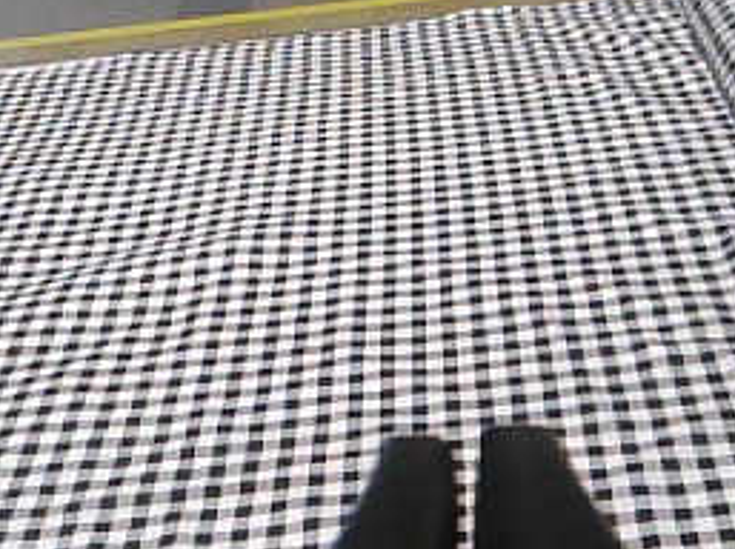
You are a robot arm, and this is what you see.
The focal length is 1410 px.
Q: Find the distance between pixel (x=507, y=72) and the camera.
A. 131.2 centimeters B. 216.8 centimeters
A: A
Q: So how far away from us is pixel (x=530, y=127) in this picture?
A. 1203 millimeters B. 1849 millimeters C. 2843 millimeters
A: A
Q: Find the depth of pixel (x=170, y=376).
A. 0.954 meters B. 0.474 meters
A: A
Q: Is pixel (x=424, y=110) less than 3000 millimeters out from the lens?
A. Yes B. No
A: A
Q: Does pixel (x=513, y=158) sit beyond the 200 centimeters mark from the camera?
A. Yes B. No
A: B
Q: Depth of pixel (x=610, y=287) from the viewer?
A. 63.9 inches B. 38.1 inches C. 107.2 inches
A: B
